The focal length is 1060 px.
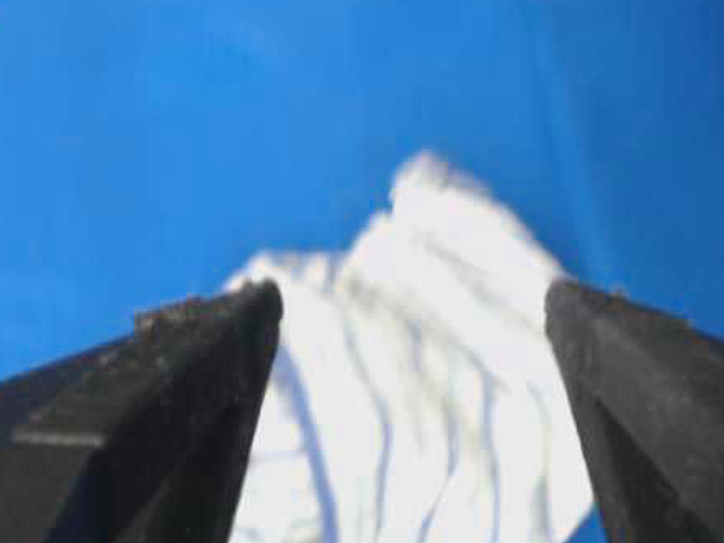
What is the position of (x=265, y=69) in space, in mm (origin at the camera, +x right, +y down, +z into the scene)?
(-44, -91, 482)

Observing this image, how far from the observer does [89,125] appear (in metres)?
0.47

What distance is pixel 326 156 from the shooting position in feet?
1.54

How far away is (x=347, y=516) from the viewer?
0.40 m

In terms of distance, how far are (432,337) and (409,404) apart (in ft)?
0.10

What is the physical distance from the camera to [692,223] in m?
0.47

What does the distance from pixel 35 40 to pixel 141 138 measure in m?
0.07

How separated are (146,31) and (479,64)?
0.15 metres

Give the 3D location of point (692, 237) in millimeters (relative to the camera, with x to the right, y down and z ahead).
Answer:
(147, -15, 468)

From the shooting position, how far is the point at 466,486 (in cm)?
41.7

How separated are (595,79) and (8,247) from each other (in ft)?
0.89

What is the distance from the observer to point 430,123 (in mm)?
478

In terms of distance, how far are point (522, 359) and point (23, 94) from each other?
9.59 inches

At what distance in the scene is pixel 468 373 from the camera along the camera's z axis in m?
0.43

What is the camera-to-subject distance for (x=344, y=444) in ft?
1.34

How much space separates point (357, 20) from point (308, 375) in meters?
0.18

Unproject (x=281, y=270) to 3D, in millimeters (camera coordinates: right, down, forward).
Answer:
(-32, 0, 431)

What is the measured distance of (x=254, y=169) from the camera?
465mm
